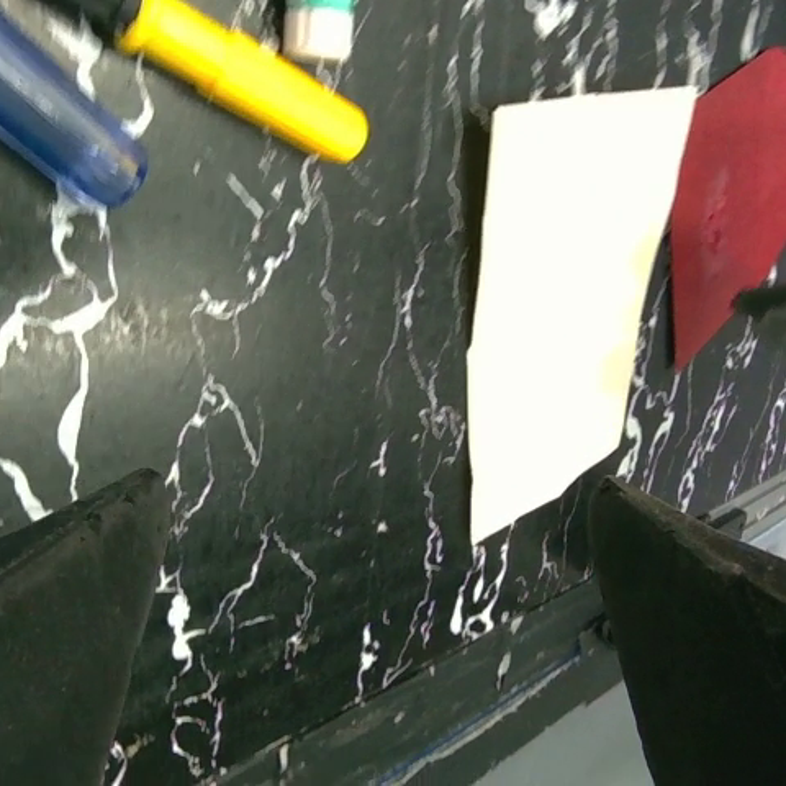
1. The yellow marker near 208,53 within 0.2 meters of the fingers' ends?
yes
